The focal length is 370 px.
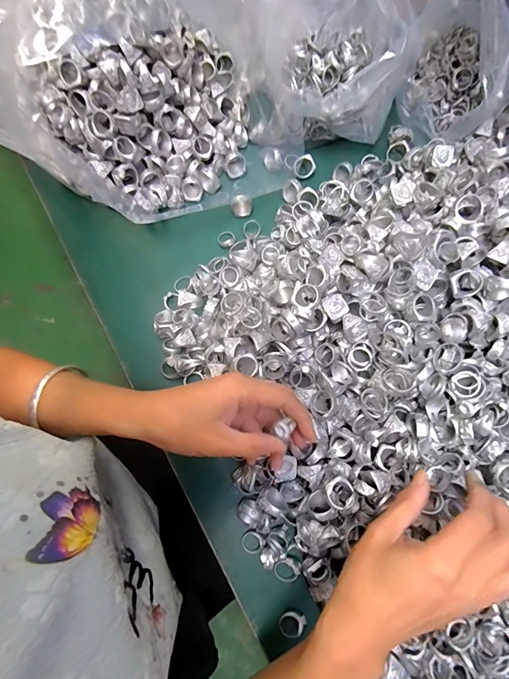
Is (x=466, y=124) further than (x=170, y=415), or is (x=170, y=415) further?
(x=466, y=124)

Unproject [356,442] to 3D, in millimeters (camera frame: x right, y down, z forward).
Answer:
(89, 90, 316)

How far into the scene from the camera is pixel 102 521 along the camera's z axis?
0.231 m

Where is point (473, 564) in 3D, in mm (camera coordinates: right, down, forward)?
(131, 135, 217)

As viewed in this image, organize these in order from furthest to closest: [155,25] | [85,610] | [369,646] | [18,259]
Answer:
[18,259] > [155,25] > [369,646] > [85,610]

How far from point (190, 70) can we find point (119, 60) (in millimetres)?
86

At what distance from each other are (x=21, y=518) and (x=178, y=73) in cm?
46.4

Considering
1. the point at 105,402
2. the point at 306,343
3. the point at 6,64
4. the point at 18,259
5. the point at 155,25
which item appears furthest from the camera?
the point at 18,259

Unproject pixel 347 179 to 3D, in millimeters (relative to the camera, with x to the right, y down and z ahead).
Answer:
(114, -195, 451)

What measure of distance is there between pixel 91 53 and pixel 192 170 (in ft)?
0.499

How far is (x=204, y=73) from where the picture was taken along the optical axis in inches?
17.64

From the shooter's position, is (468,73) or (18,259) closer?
(468,73)

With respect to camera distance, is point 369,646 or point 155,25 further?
point 155,25

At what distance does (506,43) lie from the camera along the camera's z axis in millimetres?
388

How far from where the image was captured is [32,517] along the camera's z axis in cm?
19.4

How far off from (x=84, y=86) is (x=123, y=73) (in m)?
0.048

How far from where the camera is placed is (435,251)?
1.066 feet

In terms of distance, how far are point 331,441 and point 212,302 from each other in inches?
7.21

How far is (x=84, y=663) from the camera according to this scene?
18.2 cm

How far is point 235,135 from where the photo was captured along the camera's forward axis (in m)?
0.454

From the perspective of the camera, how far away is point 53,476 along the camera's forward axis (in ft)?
0.731

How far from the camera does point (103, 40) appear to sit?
15.56 inches

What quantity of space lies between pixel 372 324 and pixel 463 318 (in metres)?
0.076
